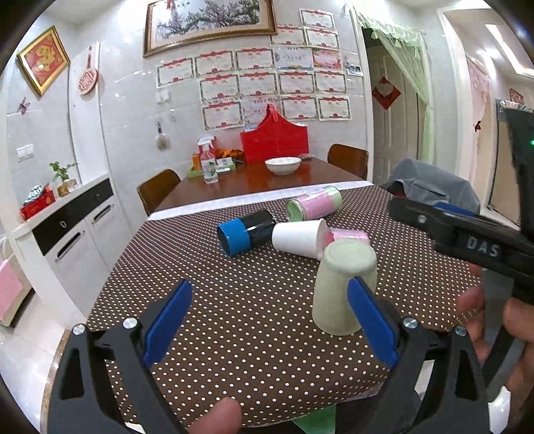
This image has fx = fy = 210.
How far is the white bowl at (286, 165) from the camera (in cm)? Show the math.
Real span ≈ 14.7 cm
Opposite edges: (266, 166), (299, 166)
Apparent span = 299 - 266 = 33 px
Distance from the camera = focal length * real span / apparent span = 210 * 14.7 / 33 = 93.5 cm
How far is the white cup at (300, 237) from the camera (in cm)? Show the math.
Real span ≈ 6.0 cm
Opposite edges: (296, 254), (304, 221)
Apparent span = sqrt((304 - 296)^2 + (254 - 221)^2) = 34 px
Distance from the camera = focal length * real span / apparent span = 210 * 6.0 / 34 = 37.1 cm
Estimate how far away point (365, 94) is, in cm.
128.8
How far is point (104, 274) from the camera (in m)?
1.02
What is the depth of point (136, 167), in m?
1.27
